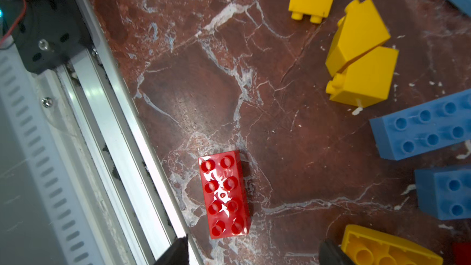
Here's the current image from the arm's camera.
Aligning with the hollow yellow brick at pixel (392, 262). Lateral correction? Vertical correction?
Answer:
Correction is 10.4 cm right and 4.5 cm down.
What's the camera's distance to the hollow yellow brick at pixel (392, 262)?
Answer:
It's about 13.2 cm away.
